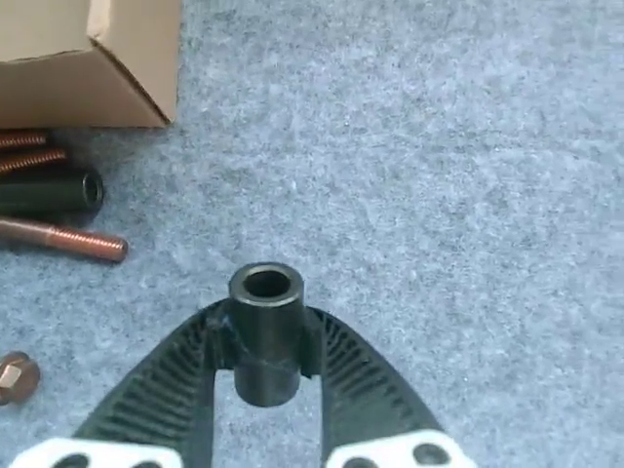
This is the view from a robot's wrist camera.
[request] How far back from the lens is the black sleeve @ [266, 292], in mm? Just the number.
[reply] 114
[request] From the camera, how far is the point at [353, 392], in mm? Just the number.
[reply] 91
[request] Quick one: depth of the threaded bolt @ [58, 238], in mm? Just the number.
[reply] 181
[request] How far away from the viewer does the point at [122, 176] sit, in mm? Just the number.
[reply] 193
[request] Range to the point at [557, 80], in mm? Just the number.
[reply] 189
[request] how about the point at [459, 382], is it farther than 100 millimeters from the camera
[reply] Yes.
